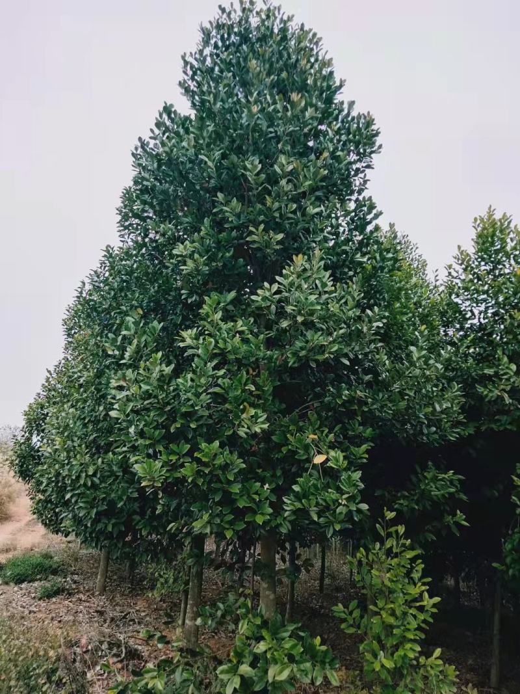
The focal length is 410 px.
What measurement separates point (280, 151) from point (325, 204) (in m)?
0.81

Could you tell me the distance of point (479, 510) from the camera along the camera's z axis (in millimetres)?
6570

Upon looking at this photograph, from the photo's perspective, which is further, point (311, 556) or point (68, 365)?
point (311, 556)

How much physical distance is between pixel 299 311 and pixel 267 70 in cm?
324

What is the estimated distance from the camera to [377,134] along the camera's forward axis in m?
5.08

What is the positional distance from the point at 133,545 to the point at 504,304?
21.1 feet

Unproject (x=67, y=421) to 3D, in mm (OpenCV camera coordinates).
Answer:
(-3129, 1213, 6727)

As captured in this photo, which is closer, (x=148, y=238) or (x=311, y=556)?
(x=148, y=238)

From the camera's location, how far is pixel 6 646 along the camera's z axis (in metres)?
4.18

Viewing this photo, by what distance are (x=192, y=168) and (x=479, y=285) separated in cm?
447

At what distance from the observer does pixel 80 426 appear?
246 inches

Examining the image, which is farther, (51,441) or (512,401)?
(51,441)

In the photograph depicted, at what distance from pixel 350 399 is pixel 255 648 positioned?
238 centimetres

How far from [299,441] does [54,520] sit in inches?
325

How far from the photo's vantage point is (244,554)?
4949mm

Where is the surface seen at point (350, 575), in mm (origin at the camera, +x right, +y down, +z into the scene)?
(2631, 6667, 12109)

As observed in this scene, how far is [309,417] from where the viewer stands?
168 inches

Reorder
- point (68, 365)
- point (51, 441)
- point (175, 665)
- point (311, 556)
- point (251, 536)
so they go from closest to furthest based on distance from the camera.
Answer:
1. point (175, 665)
2. point (251, 536)
3. point (51, 441)
4. point (68, 365)
5. point (311, 556)

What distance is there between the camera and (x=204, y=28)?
5.22m

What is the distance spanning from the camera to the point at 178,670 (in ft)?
11.0

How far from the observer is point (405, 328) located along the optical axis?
5637mm

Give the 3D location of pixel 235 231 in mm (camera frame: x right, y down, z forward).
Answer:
(-273, -1288, 4641)

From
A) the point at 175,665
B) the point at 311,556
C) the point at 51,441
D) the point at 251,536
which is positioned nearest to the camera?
the point at 175,665
